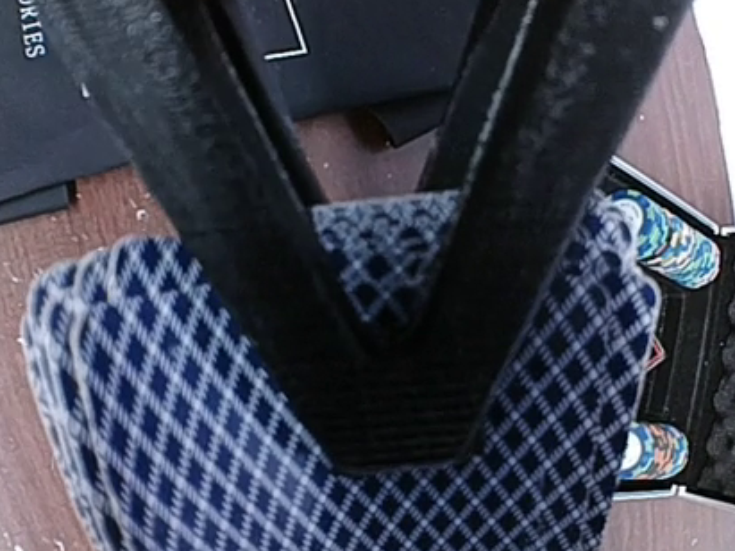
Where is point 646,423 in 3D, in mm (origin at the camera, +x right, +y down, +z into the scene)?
(191, 103, 380)

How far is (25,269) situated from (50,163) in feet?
0.135

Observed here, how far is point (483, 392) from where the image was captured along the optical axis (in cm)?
6.1

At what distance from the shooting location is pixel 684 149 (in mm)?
434

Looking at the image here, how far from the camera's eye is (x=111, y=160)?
0.701 feet

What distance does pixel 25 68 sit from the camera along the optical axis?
0.199 meters

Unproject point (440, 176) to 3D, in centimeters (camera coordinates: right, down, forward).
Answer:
(0.9, -1.2, 7.2)

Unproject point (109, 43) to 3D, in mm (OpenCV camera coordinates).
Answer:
(-21, -18, 43)

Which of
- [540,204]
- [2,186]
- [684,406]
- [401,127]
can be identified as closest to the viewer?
[540,204]

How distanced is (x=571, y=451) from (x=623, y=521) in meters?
0.416

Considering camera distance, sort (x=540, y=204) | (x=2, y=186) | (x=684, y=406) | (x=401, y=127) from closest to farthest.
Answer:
(x=540, y=204)
(x=2, y=186)
(x=401, y=127)
(x=684, y=406)

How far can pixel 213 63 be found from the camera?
47 millimetres

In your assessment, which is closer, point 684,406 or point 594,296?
point 594,296

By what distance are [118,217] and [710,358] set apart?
39.2cm

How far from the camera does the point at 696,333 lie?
1.289ft

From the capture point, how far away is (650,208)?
0.344 metres

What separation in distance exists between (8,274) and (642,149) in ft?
1.315

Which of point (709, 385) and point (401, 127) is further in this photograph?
point (709, 385)

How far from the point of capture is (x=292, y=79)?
24.6cm

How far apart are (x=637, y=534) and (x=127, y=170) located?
43.6 cm

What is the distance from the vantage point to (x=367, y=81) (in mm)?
263

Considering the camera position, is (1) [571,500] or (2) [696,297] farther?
(2) [696,297]
